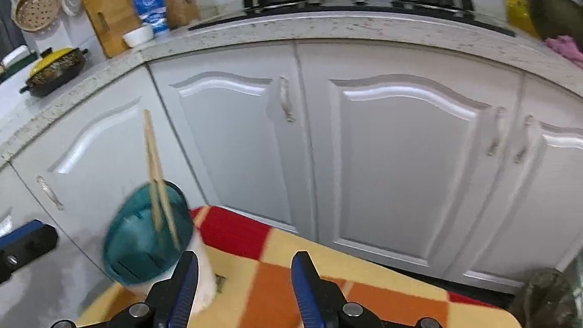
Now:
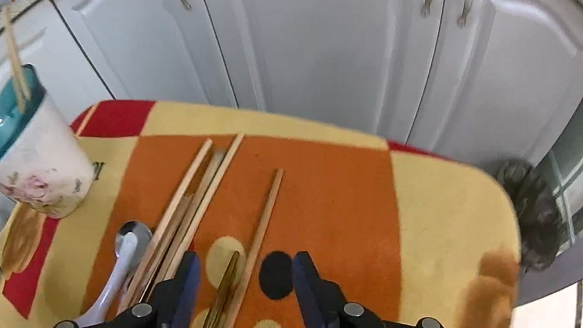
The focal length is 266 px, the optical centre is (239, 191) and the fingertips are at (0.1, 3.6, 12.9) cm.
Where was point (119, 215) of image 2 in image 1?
out of view
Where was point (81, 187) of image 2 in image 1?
[206, 297]
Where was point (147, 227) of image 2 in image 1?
out of view
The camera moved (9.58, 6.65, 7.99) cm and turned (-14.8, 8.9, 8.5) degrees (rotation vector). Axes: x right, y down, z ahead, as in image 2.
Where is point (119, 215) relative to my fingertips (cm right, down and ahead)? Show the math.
Match in image 1: out of view, so can't triangulate
Estimated depth ≈ 24.1 cm
Right of the camera ≈ -11.7 cm
Down from the camera ≈ 2.4 cm
From the fingertips = (right, down, depth) − fingertips = (-11.7, 2.4, 24.1) − (0.1, 3.6, 12.9) = (-11.8, -1.2, 11.2) cm
Would the fingertips close on that exact spot? no
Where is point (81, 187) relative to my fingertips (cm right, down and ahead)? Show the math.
Match in image 1: (206, 297)
Lens distortion: too large to triangulate
Estimated depth ≈ 25.6 cm
Right of the camera ≈ -17.3 cm
Down from the camera ≈ -0.4 cm
From the fingertips = (right, down, depth) − fingertips = (-17.3, -0.4, 25.6) − (0.1, 3.6, 12.9) = (-17.4, -4.0, 12.7) cm
Would the fingertips close on that exact spot? no
